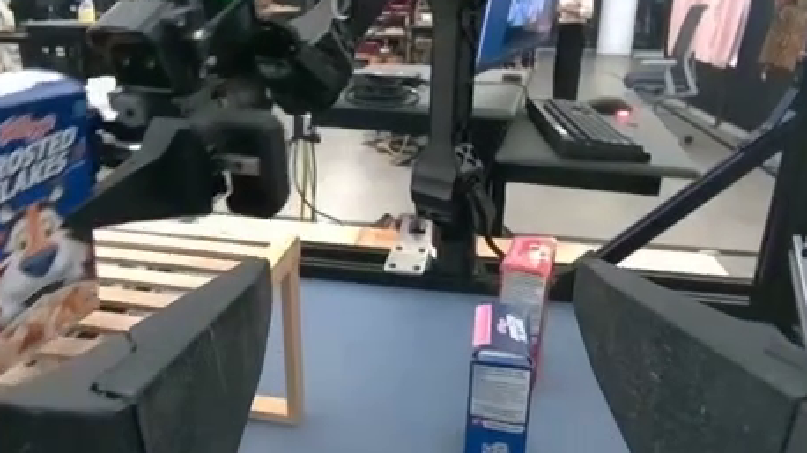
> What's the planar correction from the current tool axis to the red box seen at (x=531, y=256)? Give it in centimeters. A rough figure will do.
To center the red box seen at (x=531, y=256) on the tool axis, the gripper moves 13 cm to the right and 18 cm down.
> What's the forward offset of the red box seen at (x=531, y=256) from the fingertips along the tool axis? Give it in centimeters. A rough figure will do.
The red box seen at (x=531, y=256) is 36 cm ahead.
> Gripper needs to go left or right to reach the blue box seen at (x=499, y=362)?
My answer: right.
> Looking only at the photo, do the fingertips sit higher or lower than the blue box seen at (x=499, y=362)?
In the photo, the fingertips appear higher than the blue box seen at (x=499, y=362).
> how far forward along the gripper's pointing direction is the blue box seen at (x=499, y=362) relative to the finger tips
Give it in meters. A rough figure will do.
0.21 m forward.
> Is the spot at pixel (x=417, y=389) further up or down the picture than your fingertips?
In the picture, the spot at pixel (x=417, y=389) appears further down.
